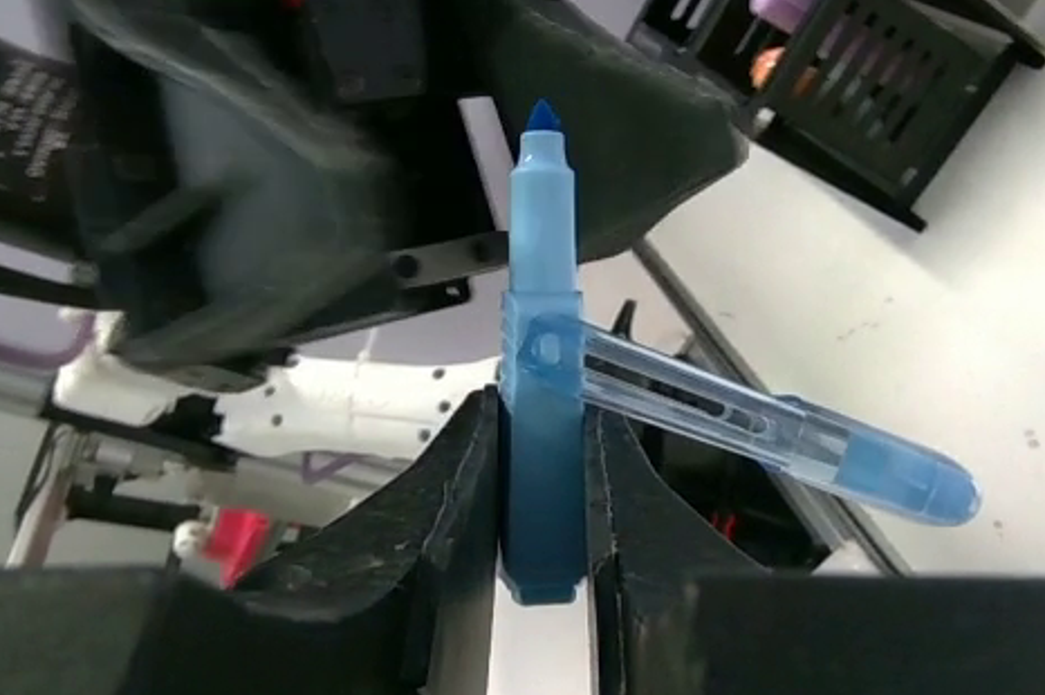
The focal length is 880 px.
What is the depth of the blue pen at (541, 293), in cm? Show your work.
True size ≈ 7.9 cm
Opposite edges: (539, 104), (545, 604)
Apparent size = sqrt((545 - 539)^2 + (604 - 104)^2) = 500 px
Depth = focal length * true size / apparent size = 880 * 7.9 / 500 = 13.9 cm
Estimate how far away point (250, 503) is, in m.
1.085
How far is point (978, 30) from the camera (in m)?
0.441
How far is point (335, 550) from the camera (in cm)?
8.3
